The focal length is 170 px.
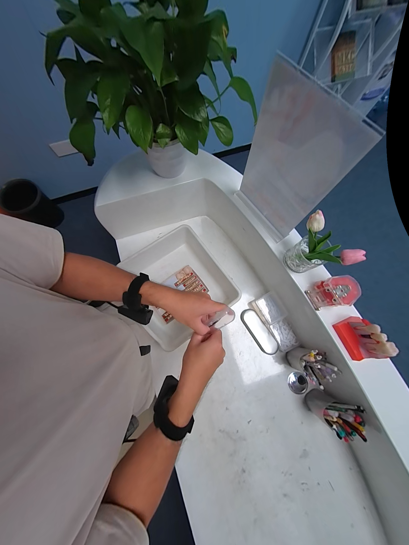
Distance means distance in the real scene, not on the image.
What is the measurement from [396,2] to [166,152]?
169.6 centimetres

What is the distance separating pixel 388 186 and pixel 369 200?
0.564 ft

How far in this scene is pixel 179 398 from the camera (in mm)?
306

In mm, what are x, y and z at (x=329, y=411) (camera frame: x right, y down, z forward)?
(342, 379, 472)

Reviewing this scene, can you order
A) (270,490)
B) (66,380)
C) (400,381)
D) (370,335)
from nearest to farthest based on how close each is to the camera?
1. (66,380)
2. (370,335)
3. (400,381)
4. (270,490)

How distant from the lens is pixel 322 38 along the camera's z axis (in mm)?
1087

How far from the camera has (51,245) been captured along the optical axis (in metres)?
0.285

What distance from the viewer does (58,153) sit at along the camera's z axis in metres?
1.292

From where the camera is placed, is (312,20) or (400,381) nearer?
(400,381)

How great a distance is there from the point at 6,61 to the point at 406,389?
1.604 metres

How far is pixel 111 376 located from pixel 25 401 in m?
0.132

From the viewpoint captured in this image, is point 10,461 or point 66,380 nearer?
point 10,461

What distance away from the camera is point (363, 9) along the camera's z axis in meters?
0.884

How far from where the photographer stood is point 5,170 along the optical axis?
1240 millimetres

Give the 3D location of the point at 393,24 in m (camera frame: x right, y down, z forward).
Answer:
(1.165, -1.527, 1.067)

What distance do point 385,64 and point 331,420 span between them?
7.447 feet

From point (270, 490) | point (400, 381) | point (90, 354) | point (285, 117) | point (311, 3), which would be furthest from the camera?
point (311, 3)

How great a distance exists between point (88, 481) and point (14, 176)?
6.450 feet

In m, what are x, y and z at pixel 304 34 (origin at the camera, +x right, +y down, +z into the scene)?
(0.660, -1.569, 1.143)

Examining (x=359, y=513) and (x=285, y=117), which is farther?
(x=359, y=513)

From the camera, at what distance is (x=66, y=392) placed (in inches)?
7.76

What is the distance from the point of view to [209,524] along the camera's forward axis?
50.0 centimetres

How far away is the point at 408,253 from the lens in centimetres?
190.4
